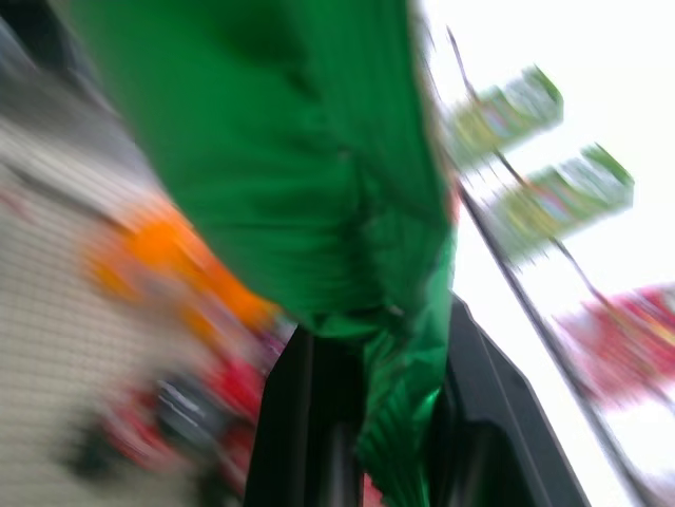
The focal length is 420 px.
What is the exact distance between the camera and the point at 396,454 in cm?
6.2

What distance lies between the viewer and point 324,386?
0.063m

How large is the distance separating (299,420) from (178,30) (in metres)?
0.054

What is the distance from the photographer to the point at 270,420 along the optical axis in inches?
2.39

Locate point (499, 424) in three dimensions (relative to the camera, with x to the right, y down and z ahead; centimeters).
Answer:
(2.3, 2.4, 5.8)

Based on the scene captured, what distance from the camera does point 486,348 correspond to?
67 millimetres

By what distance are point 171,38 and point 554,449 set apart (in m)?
0.077

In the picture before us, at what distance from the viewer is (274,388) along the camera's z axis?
65mm

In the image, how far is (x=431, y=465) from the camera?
6.3cm

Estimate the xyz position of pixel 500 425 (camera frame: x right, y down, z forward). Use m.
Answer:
(0.023, 0.024, 0.058)

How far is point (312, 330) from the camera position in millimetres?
69

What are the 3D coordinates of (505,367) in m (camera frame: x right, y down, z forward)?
(0.027, 0.018, 0.066)

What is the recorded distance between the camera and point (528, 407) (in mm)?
62

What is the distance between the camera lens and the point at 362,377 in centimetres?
6.6
